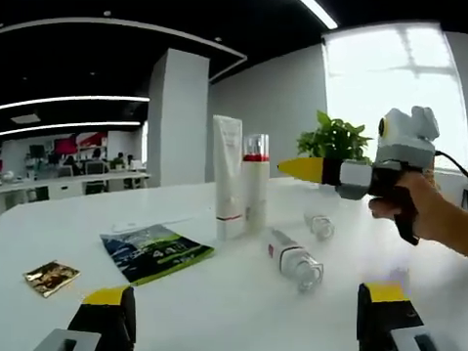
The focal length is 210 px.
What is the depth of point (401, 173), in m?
0.165
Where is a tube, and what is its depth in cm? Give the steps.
Pixel: (228, 129)
Edges: (227, 117), (229, 238)
Span in pixels = sqrt((229 - 227)^2 + (238 - 117)^2) = 121 px
Physical span ≈ 18.3 cm
Distance = focal length * physical span / span in pixels = 210 * 18.3 / 121 = 31.8 cm
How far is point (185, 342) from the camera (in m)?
0.113
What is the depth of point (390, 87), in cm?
160.7
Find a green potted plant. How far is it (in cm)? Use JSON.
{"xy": [336, 139], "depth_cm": 83.6}
